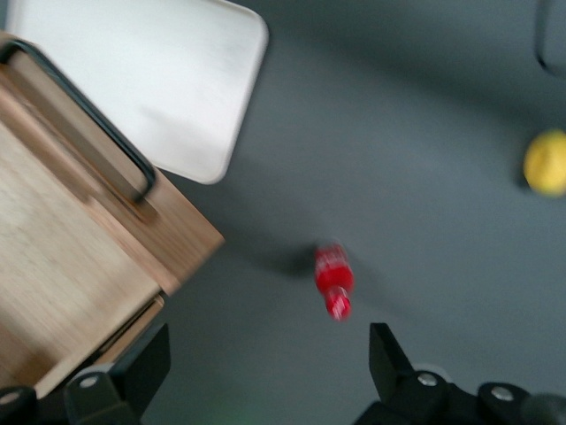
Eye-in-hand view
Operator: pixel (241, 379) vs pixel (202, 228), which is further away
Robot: Of pixel (241, 379) and pixel (202, 228), the one farther from the camera is pixel (241, 379).
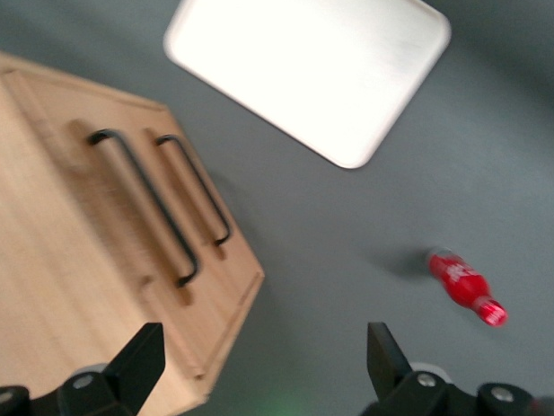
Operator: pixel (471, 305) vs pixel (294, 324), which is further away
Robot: Of pixel (471, 305) and pixel (294, 324), the one farther from the camera is pixel (294, 324).
